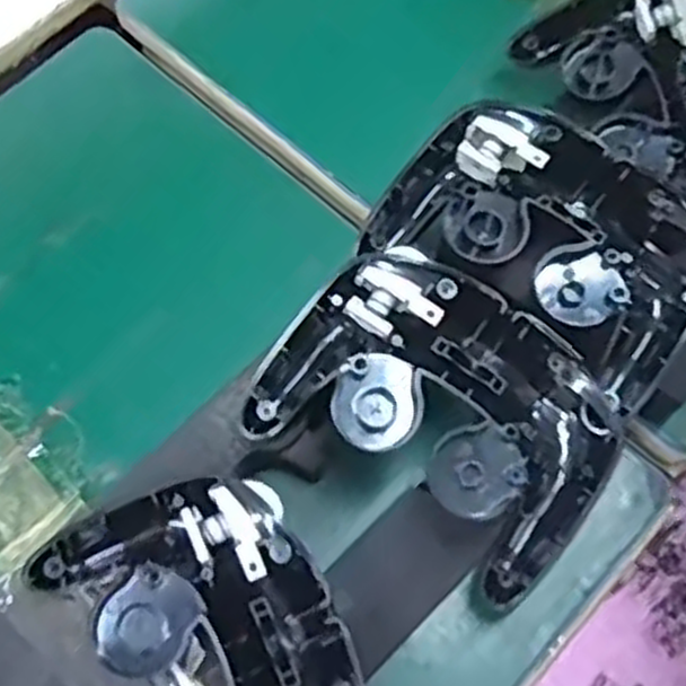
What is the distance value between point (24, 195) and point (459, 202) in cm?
23.1

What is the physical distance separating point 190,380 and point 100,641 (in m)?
0.137

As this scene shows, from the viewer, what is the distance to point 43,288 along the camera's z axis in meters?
0.434

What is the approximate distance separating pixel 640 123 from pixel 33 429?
0.316 m

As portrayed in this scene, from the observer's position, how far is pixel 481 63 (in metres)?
0.485

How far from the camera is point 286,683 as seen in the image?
0.325 meters

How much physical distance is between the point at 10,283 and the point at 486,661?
28.6 centimetres

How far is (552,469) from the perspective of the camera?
0.361 m

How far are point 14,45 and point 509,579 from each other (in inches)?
15.19

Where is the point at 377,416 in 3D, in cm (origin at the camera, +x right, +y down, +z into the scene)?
(1.3, 2.9, 34.8)

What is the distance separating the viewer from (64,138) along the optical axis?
1.535ft

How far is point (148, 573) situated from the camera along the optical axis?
317 millimetres

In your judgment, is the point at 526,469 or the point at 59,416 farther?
the point at 59,416

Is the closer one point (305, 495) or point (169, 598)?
point (169, 598)

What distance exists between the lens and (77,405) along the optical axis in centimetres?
41.2

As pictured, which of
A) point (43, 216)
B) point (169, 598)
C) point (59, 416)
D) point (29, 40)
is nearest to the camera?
point (169, 598)

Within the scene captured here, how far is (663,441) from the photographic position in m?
0.408

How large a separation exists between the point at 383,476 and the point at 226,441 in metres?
0.076

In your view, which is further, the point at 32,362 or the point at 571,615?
the point at 32,362

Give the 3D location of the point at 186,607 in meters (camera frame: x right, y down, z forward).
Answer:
(-0.056, 0.095, 0.318)

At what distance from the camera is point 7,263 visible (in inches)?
17.54

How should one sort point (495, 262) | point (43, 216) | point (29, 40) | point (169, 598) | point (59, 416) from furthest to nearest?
point (29, 40) → point (43, 216) → point (59, 416) → point (495, 262) → point (169, 598)

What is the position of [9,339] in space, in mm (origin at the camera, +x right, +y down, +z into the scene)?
(-161, -2, 426)
